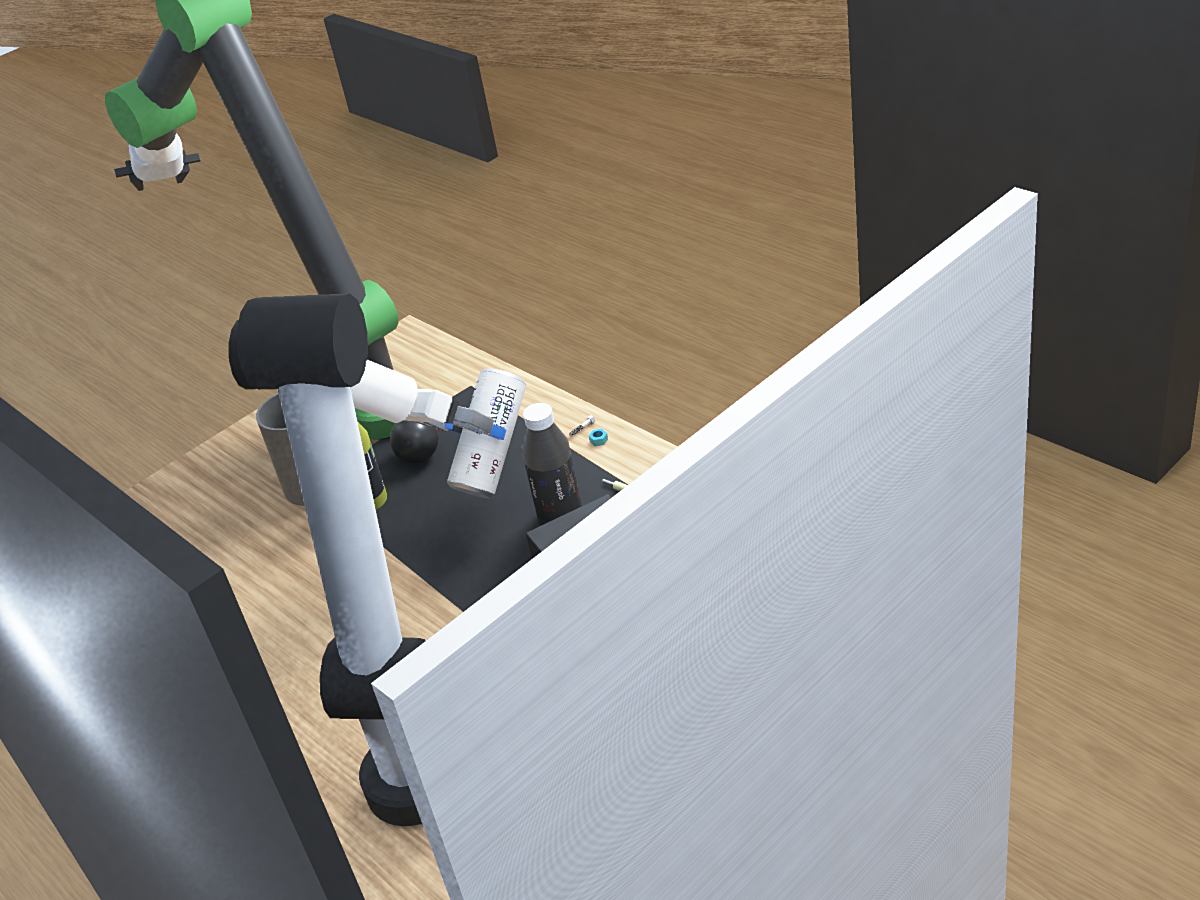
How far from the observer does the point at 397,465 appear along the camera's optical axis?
5.572 ft

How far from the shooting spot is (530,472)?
4.982 ft

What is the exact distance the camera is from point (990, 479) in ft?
4.052

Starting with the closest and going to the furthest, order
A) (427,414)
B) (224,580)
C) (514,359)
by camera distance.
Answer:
(224,580) < (427,414) < (514,359)

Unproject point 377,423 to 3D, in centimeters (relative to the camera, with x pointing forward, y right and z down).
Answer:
(172.4, -26.8, -3.2)

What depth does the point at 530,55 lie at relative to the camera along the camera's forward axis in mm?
4651

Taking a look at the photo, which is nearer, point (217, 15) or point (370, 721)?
point (370, 721)

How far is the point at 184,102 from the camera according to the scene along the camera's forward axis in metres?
1.605

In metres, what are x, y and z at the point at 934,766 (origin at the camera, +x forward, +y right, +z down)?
(1.382, 0.323, 0.305)

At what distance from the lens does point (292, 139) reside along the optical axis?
5.227 feet

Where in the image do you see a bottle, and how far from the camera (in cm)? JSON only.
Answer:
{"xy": [549, 465], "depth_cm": 150.3}

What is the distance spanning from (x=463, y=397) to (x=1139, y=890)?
3.988ft

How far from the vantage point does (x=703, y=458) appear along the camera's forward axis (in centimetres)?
91.9

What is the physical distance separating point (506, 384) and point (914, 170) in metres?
1.460

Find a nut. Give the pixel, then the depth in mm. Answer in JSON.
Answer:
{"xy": [598, 437], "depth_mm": 1667}

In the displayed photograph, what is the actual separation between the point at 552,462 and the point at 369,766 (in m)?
0.376

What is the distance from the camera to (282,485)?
5.456 feet

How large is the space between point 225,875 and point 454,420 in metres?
0.563

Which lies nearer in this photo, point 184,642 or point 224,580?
point 224,580
